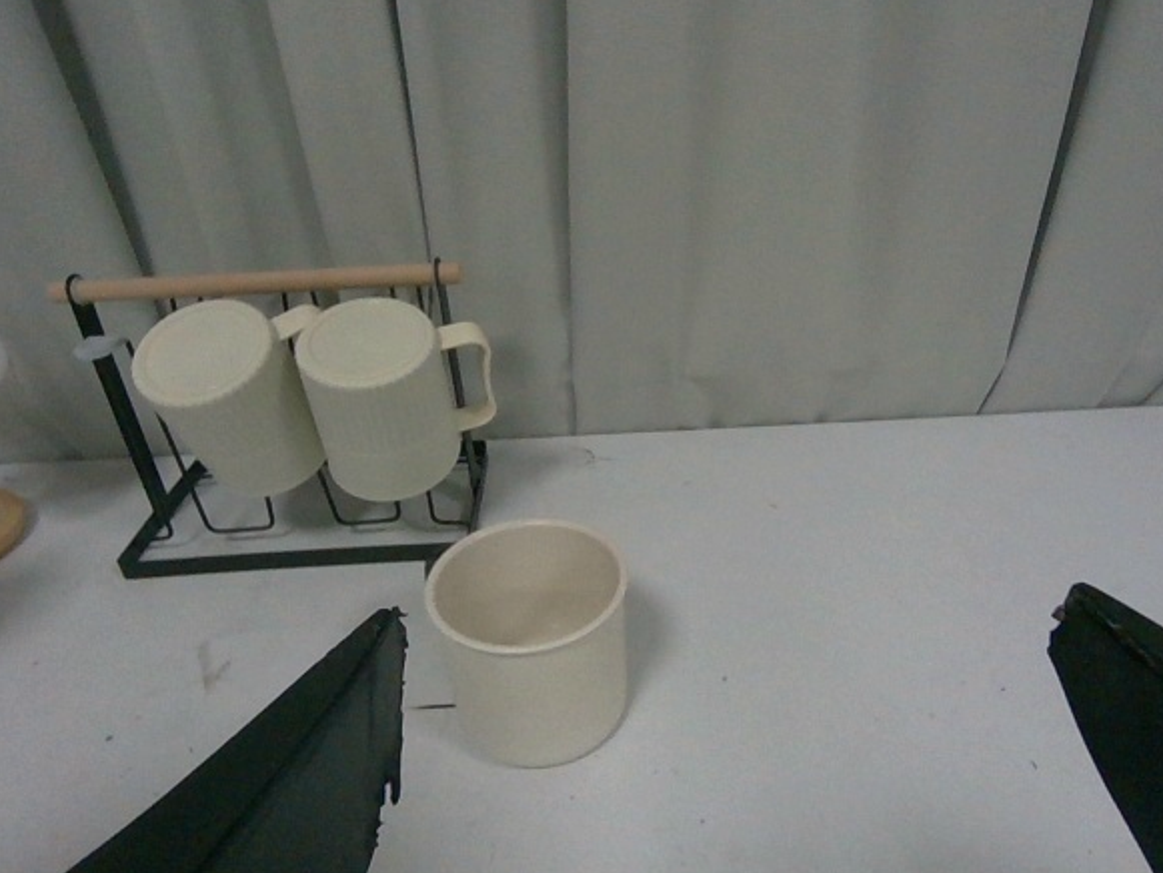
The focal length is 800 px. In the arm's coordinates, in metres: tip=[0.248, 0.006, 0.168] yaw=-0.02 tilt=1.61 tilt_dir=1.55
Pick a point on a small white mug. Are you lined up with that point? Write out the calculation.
Small white mug: at (213, 365)
Spot straight below the gripper: below the image
Gap right in the image ≈ -0.238 m
Gap up in the image ≈ 0.314 m
Image right, in the arm's axes = (cos(yaw), sin(yaw)) = (cos(-0.02), sin(-0.02)) = (1.000, -0.020)
Image up, in the arm's axes = (-sin(yaw), cos(yaw)) = (0.020, 1.000)
Move = gap right · image right + gap up · image up = -0.238 · (1.000, -0.020) + 0.314 · (0.020, 1.000) = (-0.232, 0.319) m
Target = tip + move = (0.248, 0.006) + (-0.232, 0.319) = (0.016, 0.325) m
Distance to move = √((-0.232)² + 0.319²) = 0.394 m
Lined up (within 0.02 m)? 0.394 ≥ 0.02, so no
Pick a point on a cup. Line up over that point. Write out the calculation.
Cup: at (523, 599)
Spot straight below the gripper: below the image
Gap right in the image ≈ -0.077 m
Gap up in the image ≈ 0.272 m
Image right, in the arm's axes = (cos(yaw), sin(yaw)) = (cos(-0.02), sin(-0.02)) = (1.000, -0.020)
Image up, in the arm's axes = (-sin(yaw), cos(yaw)) = (0.020, 1.000)
Move = gap right · image right + gap up · image up = -0.077 · (1.000, -0.020) + 0.272 · (0.020, 1.000) = (-0.072, 0.274) m
Target = tip + move = (0.248, 0.006) + (-0.072, 0.274) = (0.176, 0.280) m
Distance to move = √((-0.072)² + 0.274²) = 0.283 m
Lined up before moving (within 0.02 m)? 0.283 ≥ 0.02, so no
